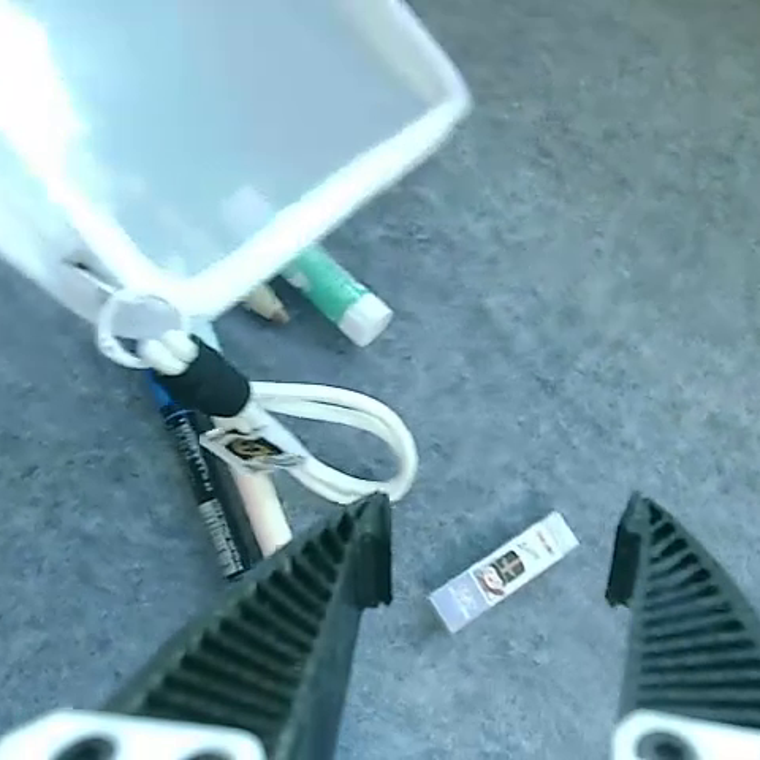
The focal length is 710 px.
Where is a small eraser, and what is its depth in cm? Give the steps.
Location: (548, 539)
Endpoints: (439, 615), (568, 529)
Size in pixels = sqrt((568 - 439)^2 + (615 - 529)^2) = 155 px
Physical size: about 5.8 cm
Distance = focal length * physical size / size in pixels = 710 * 5.8 / 155 = 26.6 cm
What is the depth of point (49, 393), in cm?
26.8
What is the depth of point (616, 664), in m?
0.28
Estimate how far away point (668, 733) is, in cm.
7.6
